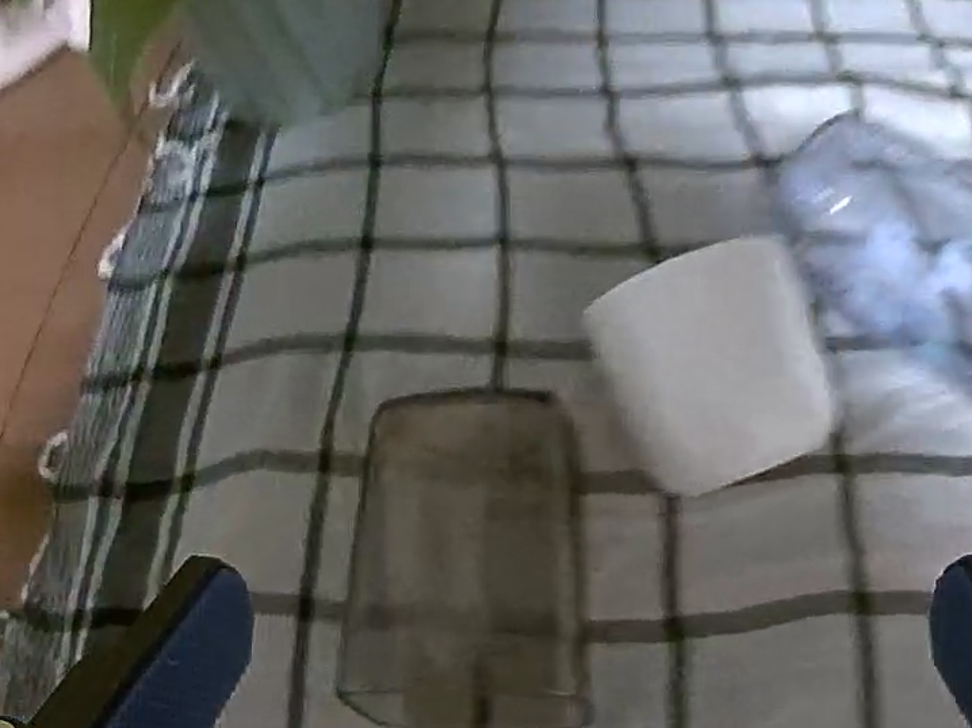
- How far is the sunflower vase at pixel (287,31) located from the white cup at pixel (708,355) in centimeters? A rough figure will do. Leave out the unit.
= 26
- For my lab report, what is the width of the white cup at pixel (708,355) in centimeters? A rough figure will do. Leave out the unit.
= 6
- Between the white cup at pixel (708,355) and the sunflower vase at pixel (287,31), which is further from where the shot was taken?
= sunflower vase
